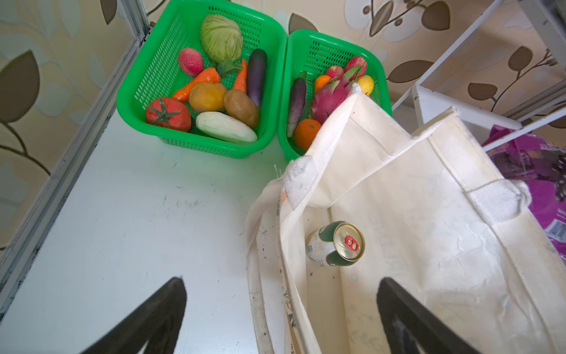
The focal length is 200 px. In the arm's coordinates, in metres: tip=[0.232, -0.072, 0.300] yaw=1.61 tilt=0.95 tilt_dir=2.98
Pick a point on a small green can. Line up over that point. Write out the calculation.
Small green can: at (335, 244)
Spot straight below the gripper: (236, 283)
Gap right in the picture: about 0.132 m
Gap up in the picture: about 0.050 m
Picture right, in the arm's axes = (cos(yaw), sin(yaw)) = (cos(1.61), sin(1.61)) = (-0.039, 0.999)
Picture up, in the arm's axes = (-sin(yaw), cos(yaw)) = (-0.999, -0.039)
Move = gap right * picture right + gap up * picture up = 0.132 * (-0.039, 0.999) + 0.050 * (-0.999, -0.039) = (-0.055, 0.130) m
Goal = tip + move = (0.232, -0.072) + (-0.055, 0.130) = (0.177, 0.058) m
Distance to move = sqrt((-0.055)^2 + 0.130^2) = 0.141 m
Lined up to begin with (within 0.02 m)? 0.141 >= 0.02, so no
